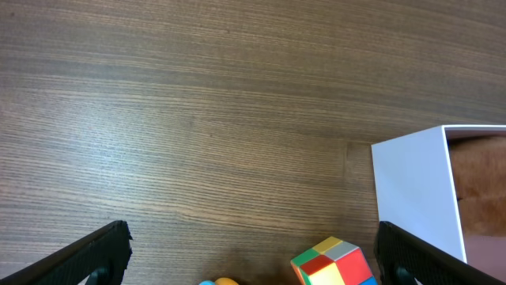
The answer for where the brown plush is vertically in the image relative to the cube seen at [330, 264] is up.
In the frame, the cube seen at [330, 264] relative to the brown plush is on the left.
